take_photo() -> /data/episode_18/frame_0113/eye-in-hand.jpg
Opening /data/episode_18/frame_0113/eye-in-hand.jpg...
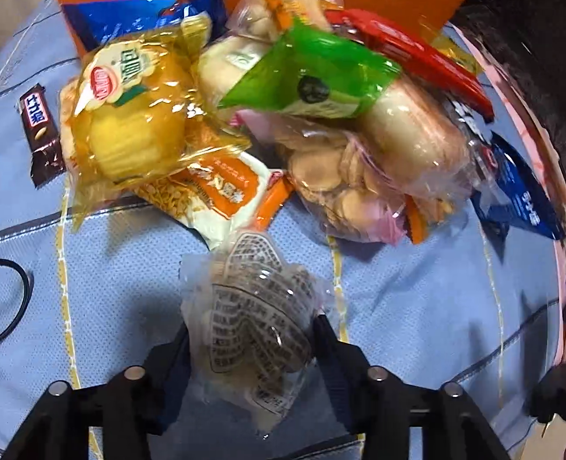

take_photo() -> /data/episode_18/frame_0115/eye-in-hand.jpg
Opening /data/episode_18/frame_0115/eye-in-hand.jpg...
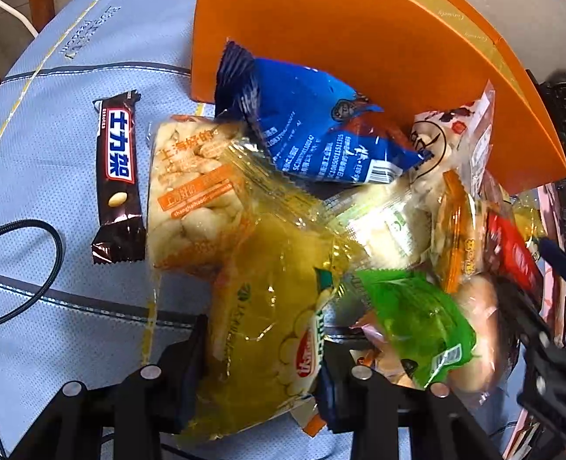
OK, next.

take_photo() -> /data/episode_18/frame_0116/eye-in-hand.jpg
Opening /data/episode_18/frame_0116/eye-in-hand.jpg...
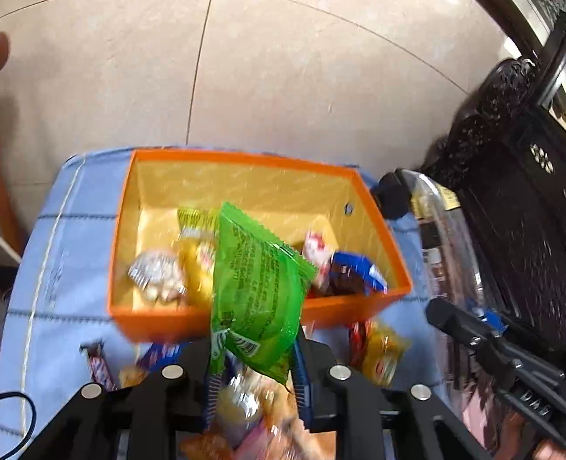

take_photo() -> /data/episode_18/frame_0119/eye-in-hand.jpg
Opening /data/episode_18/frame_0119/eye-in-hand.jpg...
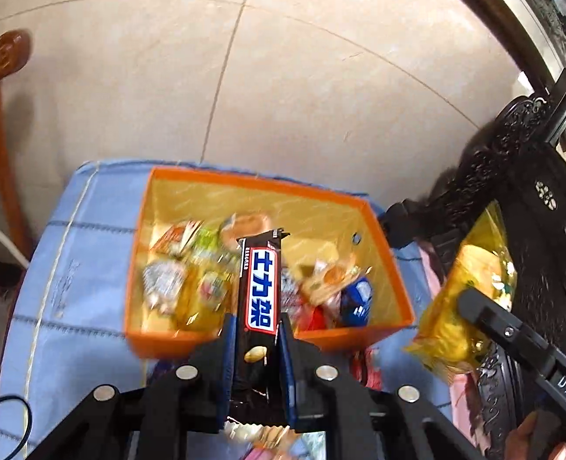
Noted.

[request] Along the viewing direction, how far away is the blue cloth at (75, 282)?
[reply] ~27.9 cm
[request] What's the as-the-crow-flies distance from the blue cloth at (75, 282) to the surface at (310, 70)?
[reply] ~45.8 cm
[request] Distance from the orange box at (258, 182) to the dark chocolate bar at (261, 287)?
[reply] ~26.2 cm
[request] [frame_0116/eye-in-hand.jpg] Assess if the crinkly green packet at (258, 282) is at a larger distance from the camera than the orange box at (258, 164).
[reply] No
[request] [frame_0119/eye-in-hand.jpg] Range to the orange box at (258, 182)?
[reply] ~36.8 cm
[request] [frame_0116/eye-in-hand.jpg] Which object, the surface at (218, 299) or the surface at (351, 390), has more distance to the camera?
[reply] The surface at (218, 299)
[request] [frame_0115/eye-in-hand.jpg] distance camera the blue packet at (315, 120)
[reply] ~10.9 cm
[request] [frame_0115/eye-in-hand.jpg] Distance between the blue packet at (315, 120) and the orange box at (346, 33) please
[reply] ~4.9 cm
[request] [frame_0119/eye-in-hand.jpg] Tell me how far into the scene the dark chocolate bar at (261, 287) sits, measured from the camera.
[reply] ~12.4 cm
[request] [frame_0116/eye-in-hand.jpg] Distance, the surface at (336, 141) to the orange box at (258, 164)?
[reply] ~20.9 cm
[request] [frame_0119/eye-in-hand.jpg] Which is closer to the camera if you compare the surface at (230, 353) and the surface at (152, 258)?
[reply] The surface at (230, 353)
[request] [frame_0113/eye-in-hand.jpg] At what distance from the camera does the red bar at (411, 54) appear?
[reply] ~9.5 cm
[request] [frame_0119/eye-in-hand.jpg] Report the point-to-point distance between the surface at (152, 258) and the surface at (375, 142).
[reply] ~43.5 cm
